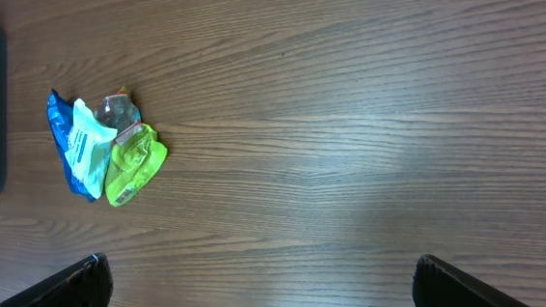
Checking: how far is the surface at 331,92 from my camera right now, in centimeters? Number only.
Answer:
40.9
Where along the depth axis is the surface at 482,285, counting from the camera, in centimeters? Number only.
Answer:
7.4
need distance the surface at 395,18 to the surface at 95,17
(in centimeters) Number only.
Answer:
48.7
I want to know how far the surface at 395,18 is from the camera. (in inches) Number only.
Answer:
15.3
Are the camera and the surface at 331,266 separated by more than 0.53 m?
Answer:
No.
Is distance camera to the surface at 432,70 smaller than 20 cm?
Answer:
No.
